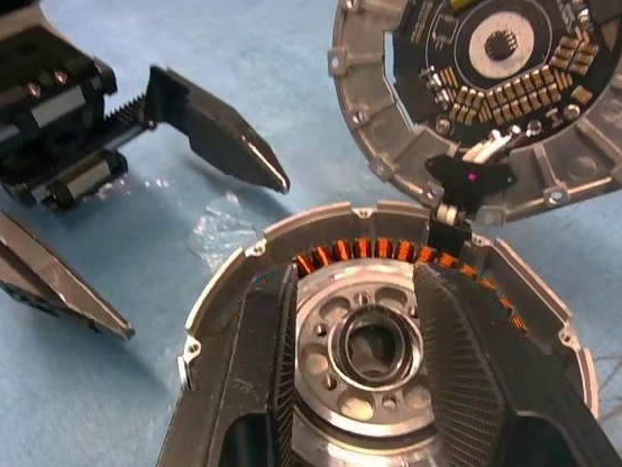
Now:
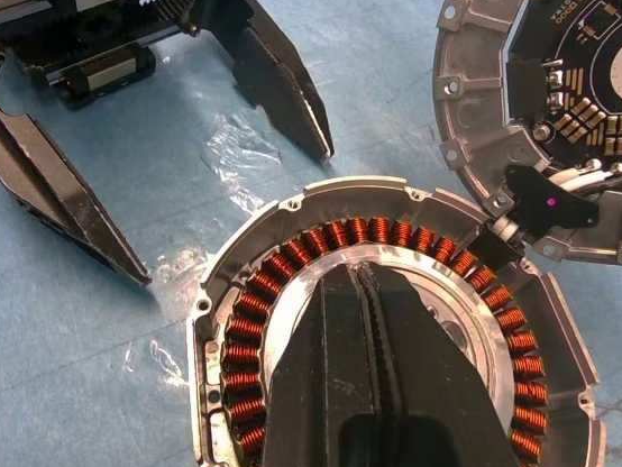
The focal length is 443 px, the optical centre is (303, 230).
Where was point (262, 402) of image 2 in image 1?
hidden
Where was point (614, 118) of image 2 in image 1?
[491, 93]
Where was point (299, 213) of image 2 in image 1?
[266, 257]
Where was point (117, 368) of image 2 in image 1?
[142, 447]
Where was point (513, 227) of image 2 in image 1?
[453, 210]
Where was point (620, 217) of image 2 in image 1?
[532, 168]
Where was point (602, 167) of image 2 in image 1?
[501, 135]
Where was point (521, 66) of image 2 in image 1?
[405, 82]
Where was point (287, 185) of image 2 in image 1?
hidden
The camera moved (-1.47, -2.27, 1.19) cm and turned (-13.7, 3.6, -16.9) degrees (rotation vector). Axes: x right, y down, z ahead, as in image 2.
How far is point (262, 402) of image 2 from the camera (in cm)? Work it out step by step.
Same point in image 1: hidden, so can't triangulate
Depth ≈ 10.1 cm
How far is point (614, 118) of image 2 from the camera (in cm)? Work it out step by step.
Same point in image 1: (491, 93)
Lens distortion: too large to triangulate
Depth ≈ 9.7 cm
